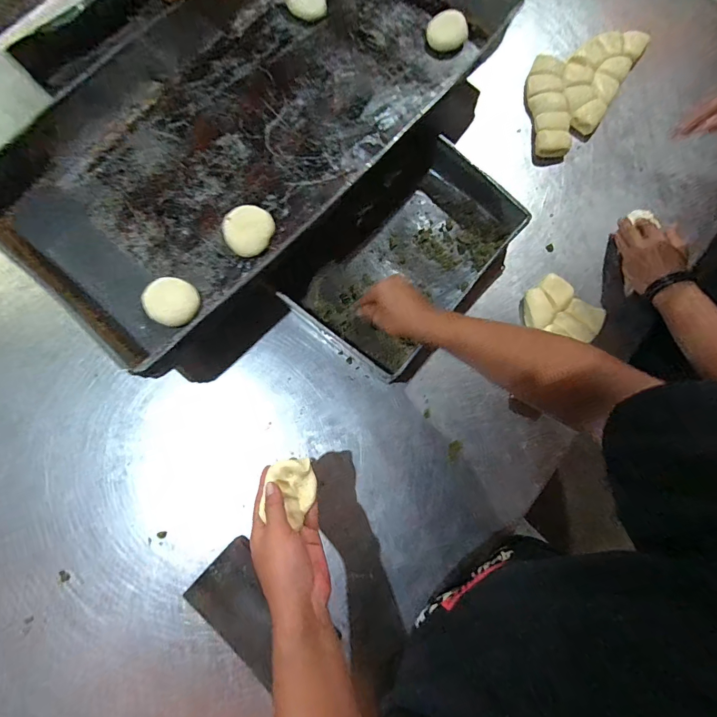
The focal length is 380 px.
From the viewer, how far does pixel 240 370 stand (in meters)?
0.607

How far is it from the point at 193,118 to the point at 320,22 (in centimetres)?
27.4

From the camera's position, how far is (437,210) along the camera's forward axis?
2.180 feet

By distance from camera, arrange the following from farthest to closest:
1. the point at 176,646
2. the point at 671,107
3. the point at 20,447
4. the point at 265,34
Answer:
the point at 671,107 → the point at 265,34 → the point at 20,447 → the point at 176,646

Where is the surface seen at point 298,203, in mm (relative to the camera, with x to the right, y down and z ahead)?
(-89, -228, 575)

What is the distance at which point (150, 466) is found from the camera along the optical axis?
56.8 centimetres

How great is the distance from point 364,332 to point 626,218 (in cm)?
48.8

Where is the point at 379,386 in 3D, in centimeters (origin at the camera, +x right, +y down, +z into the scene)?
(3.4, 4.5, 60.1)

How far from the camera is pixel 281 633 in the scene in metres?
0.345

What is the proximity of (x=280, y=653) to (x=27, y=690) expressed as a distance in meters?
0.448

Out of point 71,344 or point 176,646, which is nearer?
point 176,646

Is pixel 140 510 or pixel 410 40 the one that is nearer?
pixel 140 510

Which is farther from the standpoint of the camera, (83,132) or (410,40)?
(410,40)

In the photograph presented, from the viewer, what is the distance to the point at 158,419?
0.581 metres

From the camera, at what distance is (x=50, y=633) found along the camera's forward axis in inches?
20.48

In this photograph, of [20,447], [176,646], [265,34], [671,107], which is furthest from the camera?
[671,107]

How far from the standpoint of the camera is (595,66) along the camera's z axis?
28.65 inches

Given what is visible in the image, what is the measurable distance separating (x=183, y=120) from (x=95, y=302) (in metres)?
0.305

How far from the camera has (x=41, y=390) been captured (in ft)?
1.916

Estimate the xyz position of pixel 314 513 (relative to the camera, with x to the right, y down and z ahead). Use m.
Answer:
(-0.049, 0.175, 0.430)

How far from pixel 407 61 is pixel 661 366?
24.98 inches

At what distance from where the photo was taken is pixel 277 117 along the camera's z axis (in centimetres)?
60.3

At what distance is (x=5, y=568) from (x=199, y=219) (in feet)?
1.842
